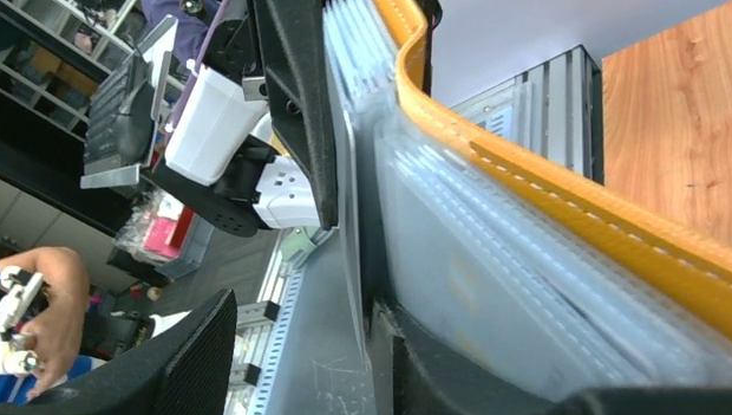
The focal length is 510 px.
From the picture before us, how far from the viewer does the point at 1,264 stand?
949mm

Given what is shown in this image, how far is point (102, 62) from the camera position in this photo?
3.945 metres

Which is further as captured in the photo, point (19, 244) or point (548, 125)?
point (19, 244)

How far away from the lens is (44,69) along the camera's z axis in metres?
3.864

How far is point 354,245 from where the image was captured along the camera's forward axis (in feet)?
0.413

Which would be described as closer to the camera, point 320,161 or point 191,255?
point 320,161

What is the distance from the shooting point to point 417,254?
0.109 m

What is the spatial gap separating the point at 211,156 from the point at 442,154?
1.231ft

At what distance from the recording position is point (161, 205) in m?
3.681

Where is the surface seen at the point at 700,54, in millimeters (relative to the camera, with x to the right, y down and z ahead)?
(330, -150, 538)

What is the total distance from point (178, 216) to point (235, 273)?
86.4 centimetres

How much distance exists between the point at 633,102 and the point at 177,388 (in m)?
0.588

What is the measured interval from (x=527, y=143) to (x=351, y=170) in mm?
566

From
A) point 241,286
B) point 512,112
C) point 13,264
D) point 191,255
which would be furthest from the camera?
point 191,255

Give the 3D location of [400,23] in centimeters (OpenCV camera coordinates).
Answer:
(0.8, -4.2, 12.0)

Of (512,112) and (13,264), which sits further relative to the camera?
(13,264)

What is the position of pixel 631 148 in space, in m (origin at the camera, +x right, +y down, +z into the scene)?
(0.264, -0.058, 0.534)

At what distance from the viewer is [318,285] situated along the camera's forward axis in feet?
2.609

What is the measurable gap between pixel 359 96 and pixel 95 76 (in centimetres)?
449.4

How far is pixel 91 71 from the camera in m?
3.897

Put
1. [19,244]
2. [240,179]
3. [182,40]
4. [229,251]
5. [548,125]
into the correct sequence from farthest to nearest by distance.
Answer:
1. [19,244]
2. [229,251]
3. [548,125]
4. [182,40]
5. [240,179]

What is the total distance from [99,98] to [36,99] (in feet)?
12.661

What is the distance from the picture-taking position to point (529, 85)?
0.693 meters
